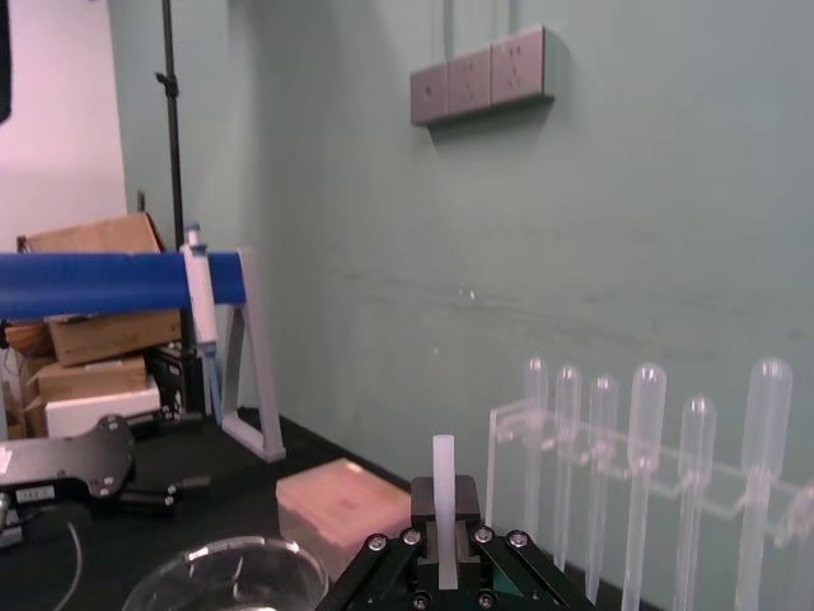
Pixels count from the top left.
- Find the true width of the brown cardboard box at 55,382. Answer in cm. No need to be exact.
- 10 centimeters
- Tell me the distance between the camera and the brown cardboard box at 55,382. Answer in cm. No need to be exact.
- 150 centimeters
